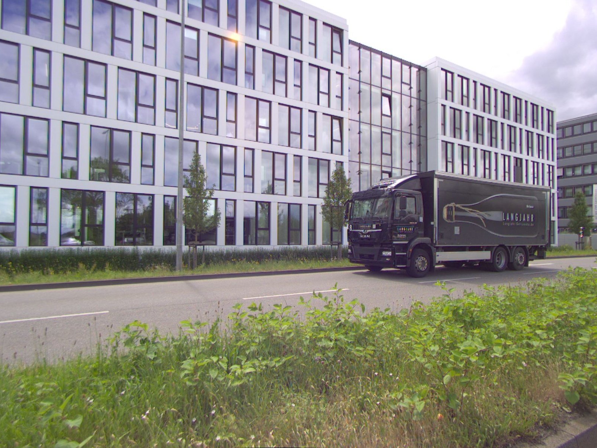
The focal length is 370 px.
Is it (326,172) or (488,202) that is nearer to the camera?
(488,202)

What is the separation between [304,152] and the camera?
28.1m

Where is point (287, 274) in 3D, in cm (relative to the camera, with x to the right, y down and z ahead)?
(-36, 154, 1162)

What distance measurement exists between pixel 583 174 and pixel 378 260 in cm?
6785

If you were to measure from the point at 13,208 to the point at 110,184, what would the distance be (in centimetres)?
471

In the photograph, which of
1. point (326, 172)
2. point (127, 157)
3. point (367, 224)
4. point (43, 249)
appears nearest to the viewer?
point (367, 224)

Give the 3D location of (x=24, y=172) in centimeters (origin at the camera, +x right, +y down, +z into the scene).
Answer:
(-1414, -254, 1834)

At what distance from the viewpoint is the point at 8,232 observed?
21076mm

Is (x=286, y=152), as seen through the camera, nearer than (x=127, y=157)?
No

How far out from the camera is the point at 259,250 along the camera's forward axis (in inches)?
967

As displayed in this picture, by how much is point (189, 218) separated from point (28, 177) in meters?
8.61

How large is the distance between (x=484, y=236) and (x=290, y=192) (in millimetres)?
15400

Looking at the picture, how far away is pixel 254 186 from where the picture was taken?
25647mm

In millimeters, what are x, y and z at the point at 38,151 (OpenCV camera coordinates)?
(-13665, -3665, 18727)

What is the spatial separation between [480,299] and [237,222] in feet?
65.3

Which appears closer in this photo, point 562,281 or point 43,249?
point 562,281

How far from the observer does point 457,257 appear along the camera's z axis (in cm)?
1629

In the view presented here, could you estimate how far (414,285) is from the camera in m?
9.94

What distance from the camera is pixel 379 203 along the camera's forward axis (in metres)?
14.4

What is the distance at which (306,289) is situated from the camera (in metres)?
9.04

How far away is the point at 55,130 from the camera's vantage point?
1902 centimetres

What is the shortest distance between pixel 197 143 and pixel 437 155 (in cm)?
2448

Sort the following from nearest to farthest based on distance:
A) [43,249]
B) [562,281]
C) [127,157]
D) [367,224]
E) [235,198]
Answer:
[562,281]
[367,224]
[43,249]
[127,157]
[235,198]
